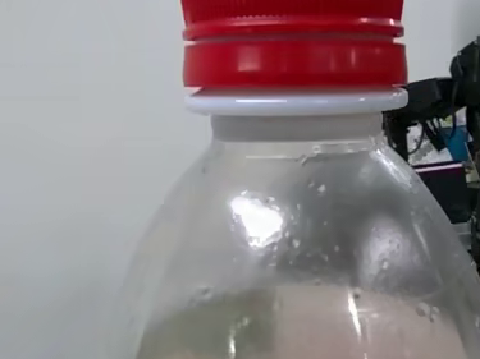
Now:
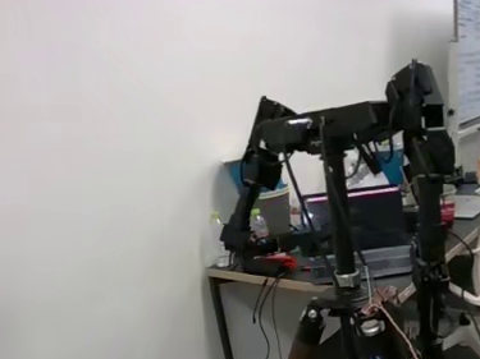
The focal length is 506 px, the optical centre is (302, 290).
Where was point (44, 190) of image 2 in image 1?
[121, 167]
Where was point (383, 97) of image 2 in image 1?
[448, 74]
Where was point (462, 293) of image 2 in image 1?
out of view
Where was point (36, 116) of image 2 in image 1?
[114, 97]
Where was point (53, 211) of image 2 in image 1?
[129, 187]
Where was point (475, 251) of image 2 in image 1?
out of view
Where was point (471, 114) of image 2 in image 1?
out of view
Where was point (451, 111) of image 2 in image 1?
out of view
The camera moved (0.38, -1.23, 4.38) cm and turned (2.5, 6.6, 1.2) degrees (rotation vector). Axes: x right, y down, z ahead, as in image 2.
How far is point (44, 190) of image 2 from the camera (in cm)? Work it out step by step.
Same point in image 1: (121, 167)
Lens distortion: small
Without the rotation = (121, 167) rotated by (-2.5, -6.6, -1.2) degrees = (52, 189)
Shift in x = 52 - 44 = 8 px, too small to triangulate
Depth ~ 140.0 cm
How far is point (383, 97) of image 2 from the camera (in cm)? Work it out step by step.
Same point in image 1: (448, 74)
Lens distortion: small
Without the rotation = (448, 74) rotated by (-2.5, -6.6, -1.2) degrees = (381, 102)
Shift in y = 102 - 97 = 5 px, too small to triangulate
Depth ~ 281.0 cm
